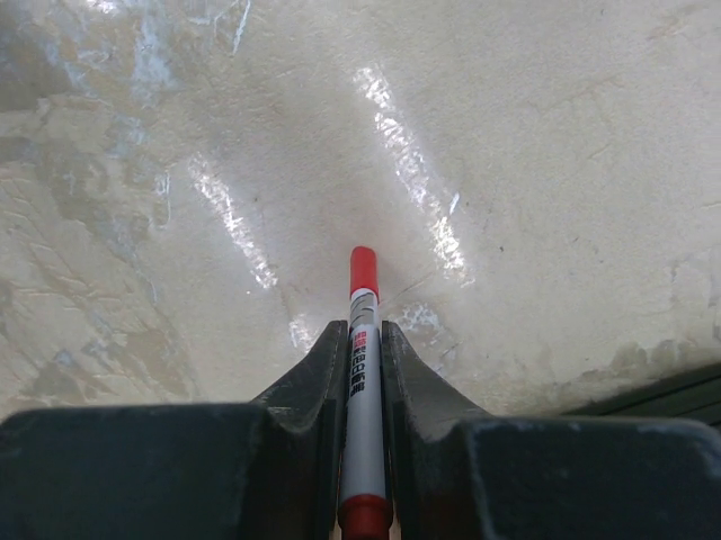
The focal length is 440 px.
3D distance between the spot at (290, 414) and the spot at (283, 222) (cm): 13.6
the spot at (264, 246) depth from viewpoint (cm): 20.2
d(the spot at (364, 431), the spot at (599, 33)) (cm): 18.6
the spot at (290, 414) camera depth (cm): 7.3
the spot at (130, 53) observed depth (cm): 17.3
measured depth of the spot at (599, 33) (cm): 18.2
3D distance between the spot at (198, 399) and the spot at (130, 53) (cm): 16.0
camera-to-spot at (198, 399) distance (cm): 22.5
